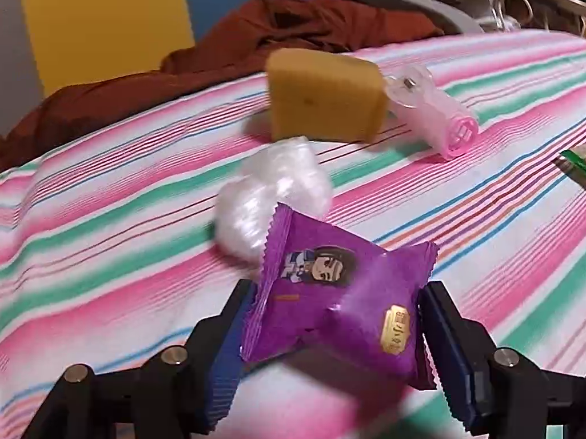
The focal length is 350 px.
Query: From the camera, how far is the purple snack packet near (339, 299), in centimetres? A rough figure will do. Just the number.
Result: 9
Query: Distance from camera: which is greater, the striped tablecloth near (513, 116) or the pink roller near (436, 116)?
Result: striped tablecloth
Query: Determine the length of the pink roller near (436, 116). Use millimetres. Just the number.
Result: 74
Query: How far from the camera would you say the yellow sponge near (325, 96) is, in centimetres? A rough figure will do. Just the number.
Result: 21
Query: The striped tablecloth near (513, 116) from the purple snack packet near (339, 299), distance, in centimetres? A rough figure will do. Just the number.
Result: 25
